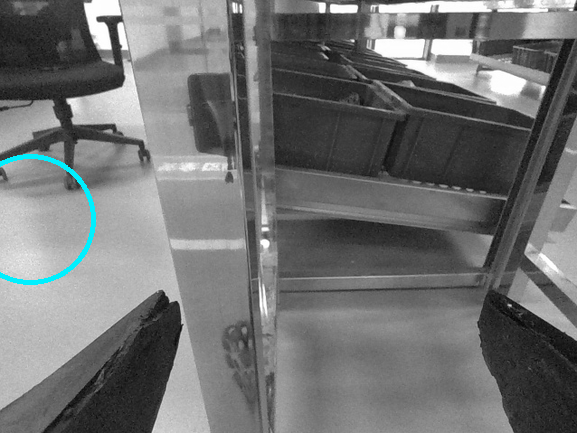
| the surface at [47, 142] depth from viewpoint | 1.658 meters |
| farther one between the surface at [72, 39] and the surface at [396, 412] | The surface at [72, 39] |
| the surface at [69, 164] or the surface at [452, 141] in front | The surface at [452, 141] |
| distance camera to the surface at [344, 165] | 0.856 meters |
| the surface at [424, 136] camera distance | 0.826 meters |
